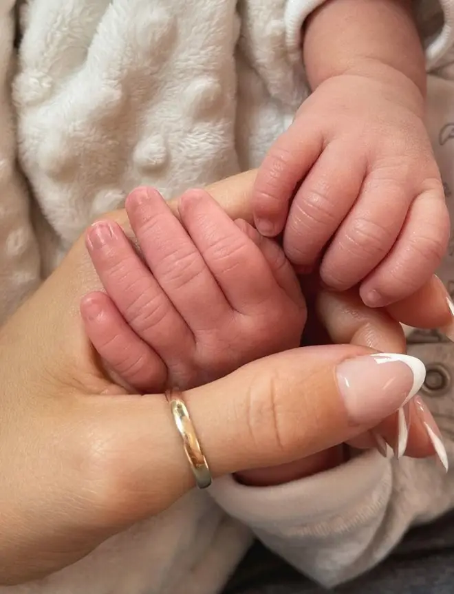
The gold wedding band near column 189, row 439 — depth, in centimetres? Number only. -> 20.6
